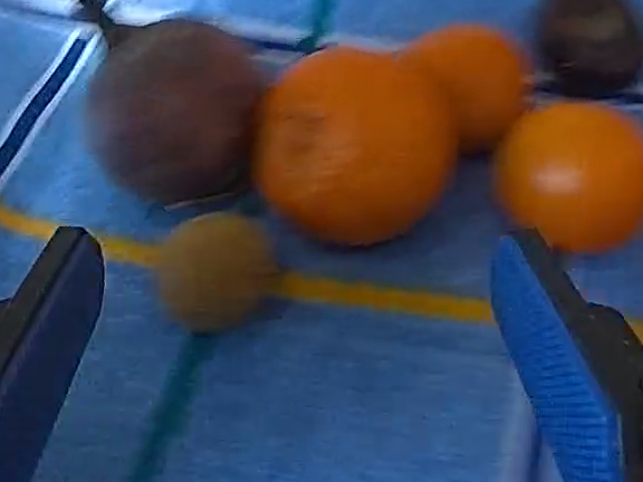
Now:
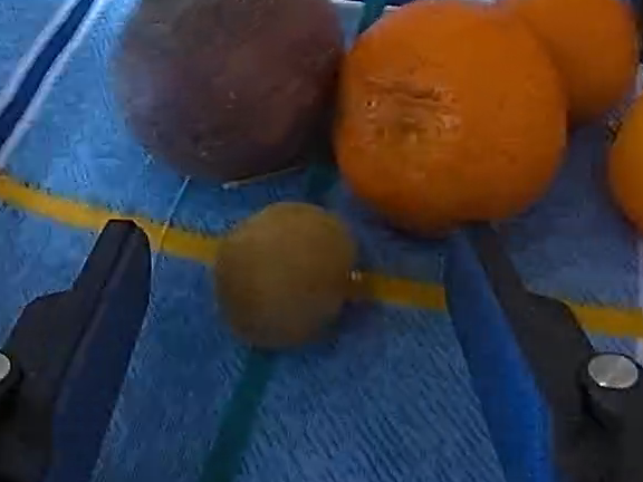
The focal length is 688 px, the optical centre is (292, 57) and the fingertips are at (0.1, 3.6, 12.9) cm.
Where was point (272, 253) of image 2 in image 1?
[200, 257]
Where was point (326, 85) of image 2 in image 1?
[249, 122]
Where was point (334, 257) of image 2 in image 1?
[253, 259]
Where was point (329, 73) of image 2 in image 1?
[251, 111]
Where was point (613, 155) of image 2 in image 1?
[498, 171]
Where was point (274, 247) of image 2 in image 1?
[201, 252]
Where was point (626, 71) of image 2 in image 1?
[516, 100]
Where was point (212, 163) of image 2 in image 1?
[157, 188]
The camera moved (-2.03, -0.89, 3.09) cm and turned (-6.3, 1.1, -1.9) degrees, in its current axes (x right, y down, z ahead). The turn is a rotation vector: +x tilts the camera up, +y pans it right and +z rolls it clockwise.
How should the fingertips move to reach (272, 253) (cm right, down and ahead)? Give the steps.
In image 1: (200, 257)
Lens distortion: small
With the camera's turn undone = (200, 257) rotated by (6.3, -1.1, 1.9) degrees = (184, 174)
Disparity in x = 184 - 272 = -88 px
Pixels from centre = 184 - 292 = -108 px
Depth = (focal length · move right - pixels from centre · move ahead) / disparity = (688 · (-2.03) - (-108) · 3.09) / (-88) = (-1396.64 - (-333.72)) / (-88) = -1062.92 / (-88) = 12.1 cm
Right of the camera = (x - centre x) · depth / focal length = (272 - 292) · 12.1 / 688 = -0.4 cm
Down from the camera = (y - centre y) · depth / focal length = (253 - 57) · 12.1 / 688 = 3.4 cm
From the fingertips = (right, down, depth) - fingertips = (-0.4, 3.4, 12.1) - (0.1, 3.6, 12.9) = (-0.5, -0.2, -0.8) cm
Between the fingers? yes
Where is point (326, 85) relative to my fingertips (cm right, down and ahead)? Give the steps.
In image 1: (249, 122)
Lens distortion: small
With the camera's turn undone = (249, 122) rotated by (6.3, -1.1, 1.9) degrees = (235, 45)
Disparity in x = 235 - 326 = -91 px
Pixels from centre = 235 - 292 = -57 px
Depth = (focal length · move right - pixels from centre · move ahead) / disparity = (688 · (-2.03) - (-57) · 3.09) / (-91) = (-1396.64 - (-176.13)) / (-91) = -1220.51 / (-91) = 13.4 cm
Right of the camera = (x - centre x) · depth / focal length = (326 - 292) · 13.4 / 688 = 0.7 cm
Down from the camera = (y - centre y) · depth / focal length = (85 - 57) · 13.4 / 688 = 0.5 cm
From the fingertips = (right, down, depth) - fingertips = (0.7, 0.5, 13.4) - (0.1, 3.6, 12.9) = (0.6, -3.1, 0.5) cm
Between the fingers? no
